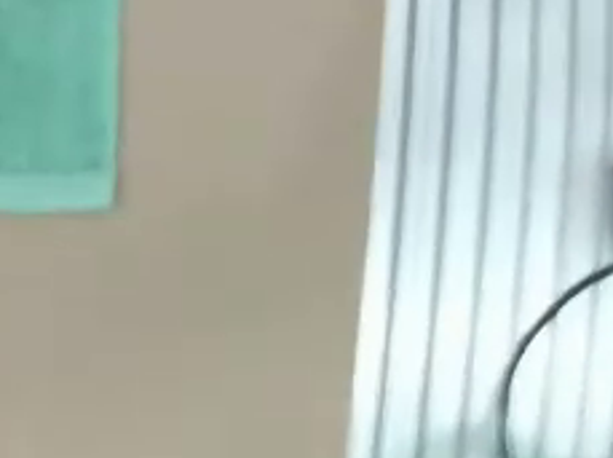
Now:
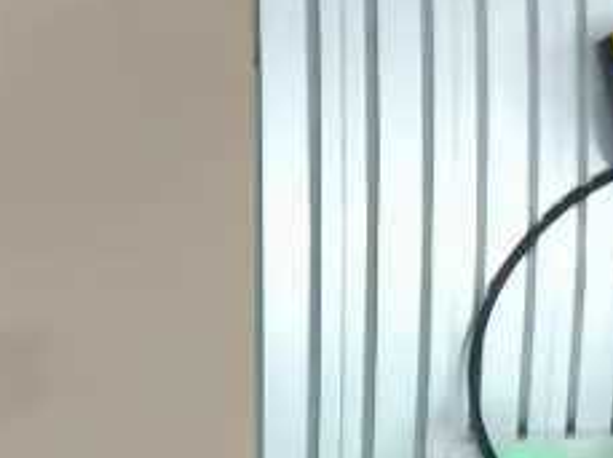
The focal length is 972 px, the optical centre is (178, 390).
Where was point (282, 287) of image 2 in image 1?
[363, 328]
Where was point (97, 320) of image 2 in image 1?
[255, 315]
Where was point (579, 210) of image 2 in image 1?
[593, 290]
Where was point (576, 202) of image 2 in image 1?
[591, 284]
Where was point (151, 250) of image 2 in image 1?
[297, 270]
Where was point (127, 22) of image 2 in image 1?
[296, 111]
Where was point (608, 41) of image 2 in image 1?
out of view
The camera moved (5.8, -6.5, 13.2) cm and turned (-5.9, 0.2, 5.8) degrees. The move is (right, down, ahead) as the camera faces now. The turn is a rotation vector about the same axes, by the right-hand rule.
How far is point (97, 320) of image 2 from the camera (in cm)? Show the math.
In image 1: (255, 315)
Lens distortion: small
Without the rotation = (255, 315) rotated by (5.9, -0.2, -5.8) degrees = (239, 206)
Shift in x = 239 - 97 = 142 px
Pixels from centre = 239 - 178 = 61 px
Depth = (focal length * move right - pixels from centre * move ahead) / shift = (972 * 5.8 - 61 * 13.2) / 142 = (5637.6 - 805.2) / 142 = 4832.4 / 142 = 34.0 cm
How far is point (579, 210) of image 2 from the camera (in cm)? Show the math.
In image 1: (593, 290)
Lens distortion: too large to triangulate
Depth by eye: about 48.5 cm
